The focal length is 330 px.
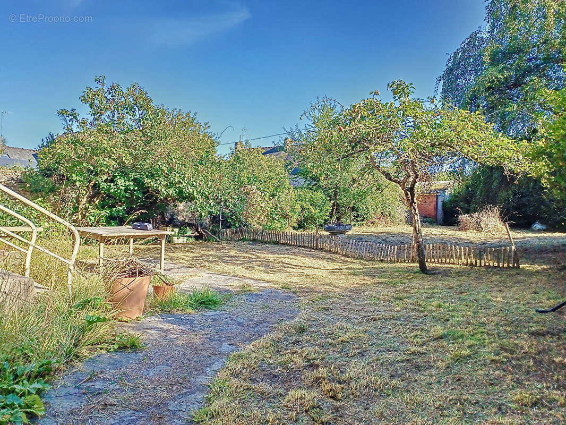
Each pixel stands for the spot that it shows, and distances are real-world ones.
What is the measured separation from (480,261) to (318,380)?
20.5ft

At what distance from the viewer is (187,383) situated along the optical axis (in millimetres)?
2500

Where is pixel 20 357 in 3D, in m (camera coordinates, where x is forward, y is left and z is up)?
(2.34, 1.85, -1.02)

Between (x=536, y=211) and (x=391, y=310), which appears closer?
(x=391, y=310)

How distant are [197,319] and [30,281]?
1.73m

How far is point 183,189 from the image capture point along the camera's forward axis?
380 inches

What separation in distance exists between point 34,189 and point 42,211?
7141mm

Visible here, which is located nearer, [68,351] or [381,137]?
[68,351]

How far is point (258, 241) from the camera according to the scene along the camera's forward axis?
1173cm

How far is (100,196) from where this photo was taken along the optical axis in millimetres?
9648

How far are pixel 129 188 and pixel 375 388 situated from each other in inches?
352

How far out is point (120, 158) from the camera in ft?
30.8

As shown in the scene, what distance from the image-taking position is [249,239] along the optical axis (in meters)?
12.1

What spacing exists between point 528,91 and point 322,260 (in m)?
7.04

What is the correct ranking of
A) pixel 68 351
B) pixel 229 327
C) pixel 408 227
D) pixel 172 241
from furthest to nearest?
pixel 408 227 → pixel 172 241 → pixel 229 327 → pixel 68 351

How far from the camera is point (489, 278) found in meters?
6.21

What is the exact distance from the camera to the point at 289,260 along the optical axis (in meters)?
8.56

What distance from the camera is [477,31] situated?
11.1m

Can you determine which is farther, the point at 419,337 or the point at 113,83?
the point at 113,83

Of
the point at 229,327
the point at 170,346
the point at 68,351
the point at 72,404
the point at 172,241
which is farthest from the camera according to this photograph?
the point at 172,241

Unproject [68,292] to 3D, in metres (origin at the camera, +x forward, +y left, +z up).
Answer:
(3.26, 2.10, -0.78)

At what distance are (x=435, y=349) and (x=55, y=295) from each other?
360 cm

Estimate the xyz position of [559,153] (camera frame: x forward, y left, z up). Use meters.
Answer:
(4.72, -3.92, 0.83)
